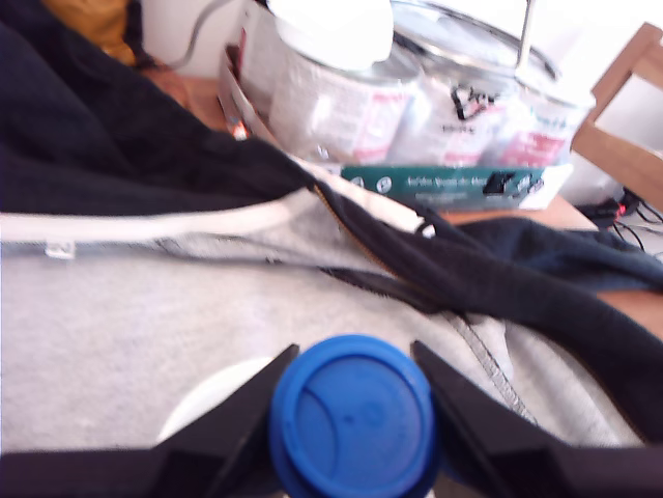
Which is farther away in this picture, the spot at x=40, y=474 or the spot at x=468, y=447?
spot at x=468, y=447

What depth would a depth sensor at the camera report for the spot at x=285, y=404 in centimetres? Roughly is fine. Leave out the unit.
9

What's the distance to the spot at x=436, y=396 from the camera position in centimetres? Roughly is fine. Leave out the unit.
10

